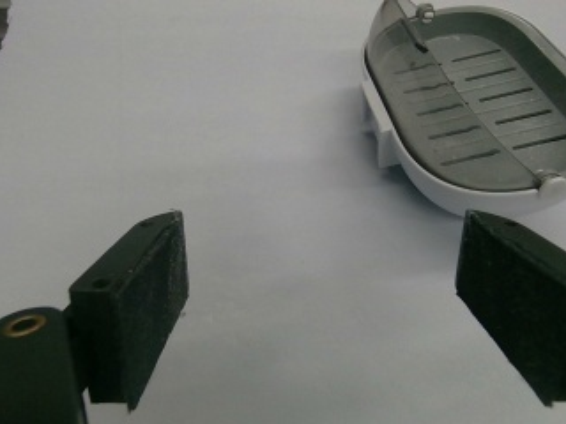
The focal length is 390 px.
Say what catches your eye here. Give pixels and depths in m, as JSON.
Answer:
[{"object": "dish", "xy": [490, 106], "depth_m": 0.182}]

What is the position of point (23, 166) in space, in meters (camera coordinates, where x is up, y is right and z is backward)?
(0.022, -0.124, -0.183)

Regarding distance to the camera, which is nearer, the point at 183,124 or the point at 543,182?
the point at 543,182

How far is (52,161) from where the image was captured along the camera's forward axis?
18.6cm

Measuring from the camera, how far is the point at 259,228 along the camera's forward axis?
0.567 feet

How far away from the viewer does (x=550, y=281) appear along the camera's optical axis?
0.070 meters

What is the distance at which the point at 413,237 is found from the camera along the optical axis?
6.97 inches

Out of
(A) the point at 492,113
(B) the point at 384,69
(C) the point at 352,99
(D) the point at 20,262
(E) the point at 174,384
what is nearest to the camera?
(E) the point at 174,384

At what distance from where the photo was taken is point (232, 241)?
0.551 ft

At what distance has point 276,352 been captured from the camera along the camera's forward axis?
0.465 ft

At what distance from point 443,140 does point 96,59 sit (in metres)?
0.207

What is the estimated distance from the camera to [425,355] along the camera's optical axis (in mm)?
145

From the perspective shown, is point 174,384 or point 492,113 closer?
point 174,384

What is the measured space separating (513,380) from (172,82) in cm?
22.4

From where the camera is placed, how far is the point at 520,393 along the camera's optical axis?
5.50 inches

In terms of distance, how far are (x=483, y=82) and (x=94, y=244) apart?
0.199 metres

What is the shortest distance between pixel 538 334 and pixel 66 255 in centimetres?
16.2

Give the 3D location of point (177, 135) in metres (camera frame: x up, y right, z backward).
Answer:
(0.041, -0.056, -0.203)
